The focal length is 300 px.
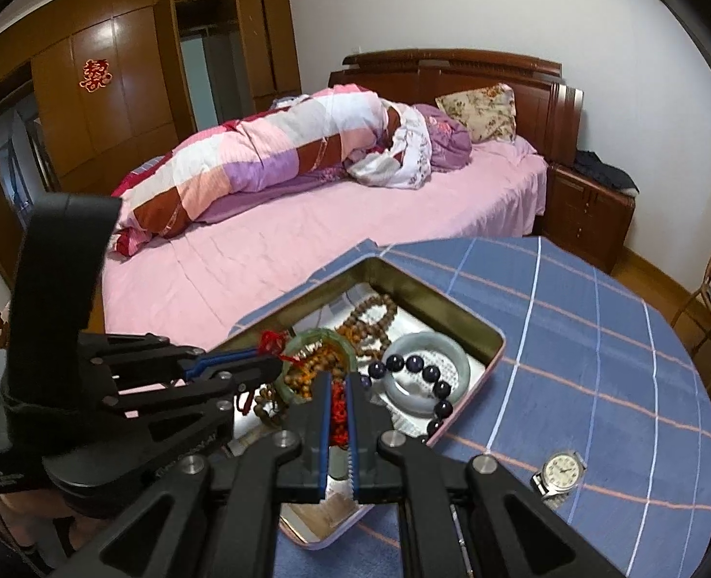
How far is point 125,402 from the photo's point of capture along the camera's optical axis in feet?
0.28

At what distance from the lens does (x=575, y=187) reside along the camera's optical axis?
116.3 cm

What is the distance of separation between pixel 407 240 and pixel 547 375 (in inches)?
19.37

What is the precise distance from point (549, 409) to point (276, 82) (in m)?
3.25

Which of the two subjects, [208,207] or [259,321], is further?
[208,207]

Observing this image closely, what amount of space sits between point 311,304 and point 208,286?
421mm

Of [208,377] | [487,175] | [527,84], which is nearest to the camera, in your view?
[208,377]

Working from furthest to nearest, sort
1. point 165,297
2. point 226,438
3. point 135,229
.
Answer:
point 135,229 > point 165,297 > point 226,438

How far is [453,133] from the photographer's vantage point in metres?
1.04

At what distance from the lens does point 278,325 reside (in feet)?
0.76

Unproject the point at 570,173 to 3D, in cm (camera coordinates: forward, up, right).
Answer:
(116.7, 61.6, 113.2)

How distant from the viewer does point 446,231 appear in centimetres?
72.1

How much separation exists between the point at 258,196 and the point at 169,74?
2.04 metres

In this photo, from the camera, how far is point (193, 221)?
0.80m

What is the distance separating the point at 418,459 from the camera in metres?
0.07

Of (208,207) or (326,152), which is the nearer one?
(208,207)

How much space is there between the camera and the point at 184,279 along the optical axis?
60.2 cm

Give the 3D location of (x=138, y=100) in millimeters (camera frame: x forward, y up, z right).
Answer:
(1593, 1618, -1743)

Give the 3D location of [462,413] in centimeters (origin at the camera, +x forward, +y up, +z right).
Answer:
(20.4, -9.4, 8.4)

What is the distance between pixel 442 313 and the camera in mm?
245

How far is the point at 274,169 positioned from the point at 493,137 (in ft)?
3.77

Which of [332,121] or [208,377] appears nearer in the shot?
[208,377]

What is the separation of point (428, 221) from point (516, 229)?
22.23 inches
